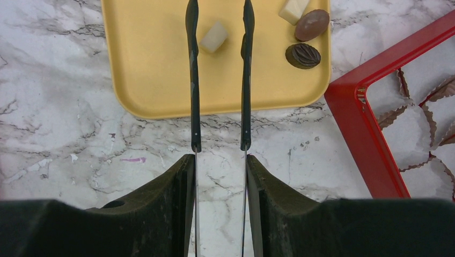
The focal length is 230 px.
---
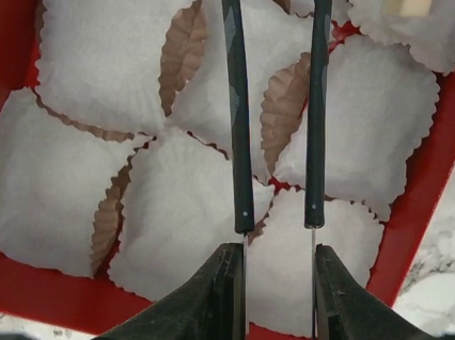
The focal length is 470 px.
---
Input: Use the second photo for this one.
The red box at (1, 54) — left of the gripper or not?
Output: Yes
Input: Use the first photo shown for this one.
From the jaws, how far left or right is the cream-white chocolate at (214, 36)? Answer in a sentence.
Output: Measured left/right from the fingertips, the cream-white chocolate at (214, 36) sits 0.3 in to the left.
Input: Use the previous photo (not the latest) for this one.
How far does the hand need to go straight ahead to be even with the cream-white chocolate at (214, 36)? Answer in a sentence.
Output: Counting only the direction the gripper points, the cream-white chocolate at (214, 36) is ahead of the jaw tips by 4.8 in.
